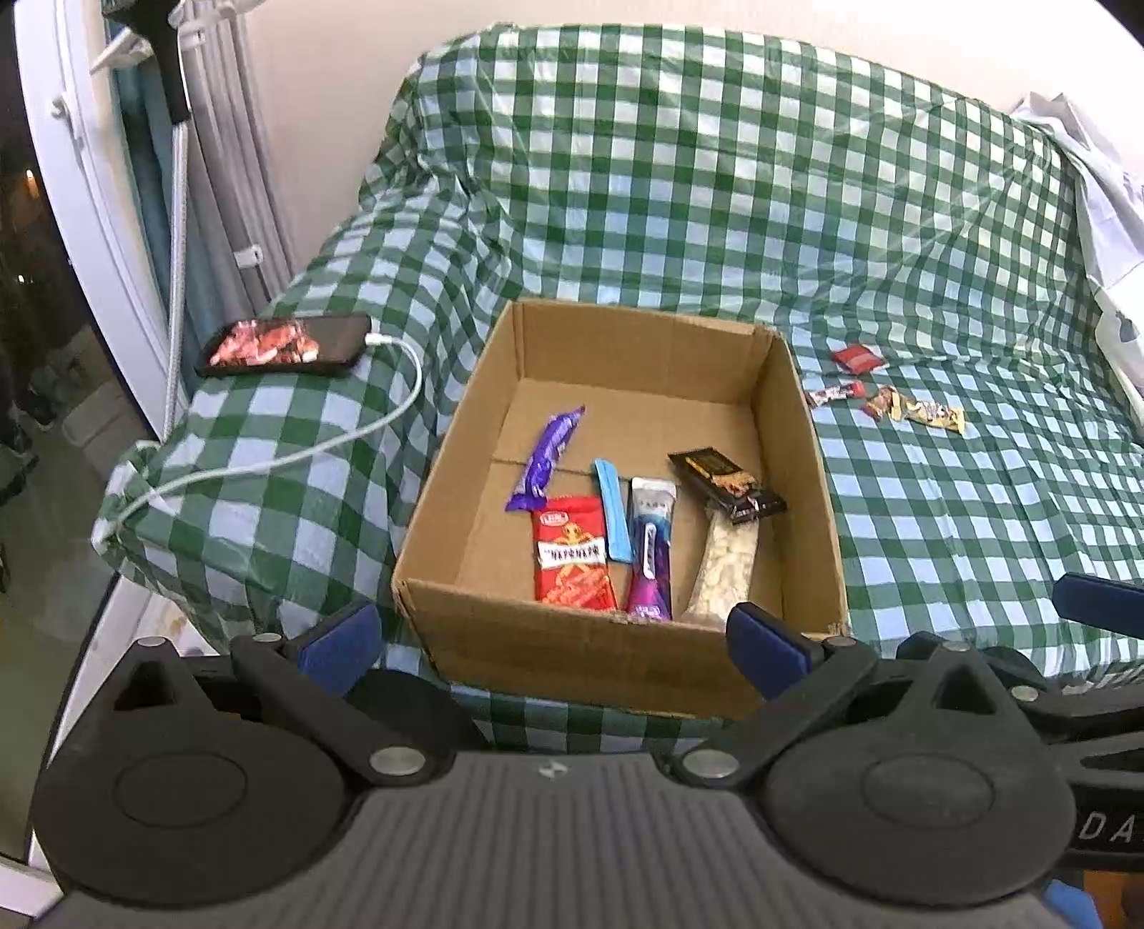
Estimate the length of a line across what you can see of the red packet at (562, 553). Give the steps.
Actual size ≈ 5.4 cm
Edges: (537, 555), (605, 552)
Apparent size = √((605 − 537)² + (555 − 552)²) = 68 px
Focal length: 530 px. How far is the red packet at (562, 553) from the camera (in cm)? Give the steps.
Distance from the camera = focal length × actual size ÷ apparent size = 530 × 5.4 ÷ 68 = 42.1 cm
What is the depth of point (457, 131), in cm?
65.8
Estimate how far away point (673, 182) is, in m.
0.679
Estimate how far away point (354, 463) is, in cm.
38.3
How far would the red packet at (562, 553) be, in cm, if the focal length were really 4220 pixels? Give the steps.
Distance from the camera = focal length × actual size ÷ apparent size = 4220 × 5.4 ÷ 68 = 335.1 cm
